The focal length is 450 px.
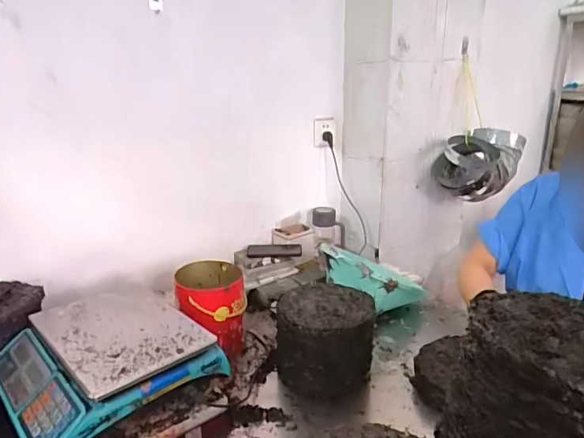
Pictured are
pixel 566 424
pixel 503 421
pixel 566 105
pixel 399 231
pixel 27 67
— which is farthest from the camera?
pixel 566 105

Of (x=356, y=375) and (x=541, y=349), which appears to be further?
(x=356, y=375)

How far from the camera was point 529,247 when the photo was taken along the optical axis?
0.93 meters

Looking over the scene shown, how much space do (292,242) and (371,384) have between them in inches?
23.05

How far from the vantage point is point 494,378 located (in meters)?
0.43

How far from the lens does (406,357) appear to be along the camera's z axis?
101.9 cm

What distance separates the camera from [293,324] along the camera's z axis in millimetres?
872

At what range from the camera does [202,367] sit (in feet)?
2.60

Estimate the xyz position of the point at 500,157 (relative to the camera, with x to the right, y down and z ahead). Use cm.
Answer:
(60.5, -18.0, 131.8)

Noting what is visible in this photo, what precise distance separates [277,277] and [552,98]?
152.5 centimetres

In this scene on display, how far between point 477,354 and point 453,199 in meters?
1.16

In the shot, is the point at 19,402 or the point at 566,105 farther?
the point at 566,105

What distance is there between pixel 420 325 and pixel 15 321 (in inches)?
36.31

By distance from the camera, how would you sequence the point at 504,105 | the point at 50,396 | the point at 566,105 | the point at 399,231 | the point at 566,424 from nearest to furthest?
the point at 566,424
the point at 50,396
the point at 504,105
the point at 399,231
the point at 566,105

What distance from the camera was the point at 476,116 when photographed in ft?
4.46

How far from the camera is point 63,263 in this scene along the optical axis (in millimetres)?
1168

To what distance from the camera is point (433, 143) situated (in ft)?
4.62

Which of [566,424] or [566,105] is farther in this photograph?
[566,105]

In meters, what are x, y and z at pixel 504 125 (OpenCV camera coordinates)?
(0.647, -0.285, 1.382)

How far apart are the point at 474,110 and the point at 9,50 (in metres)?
1.25

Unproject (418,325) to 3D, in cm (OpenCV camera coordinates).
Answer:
(32.1, 27.3, 115.0)

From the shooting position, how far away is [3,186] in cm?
117.0

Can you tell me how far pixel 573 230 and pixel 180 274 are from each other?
844 mm
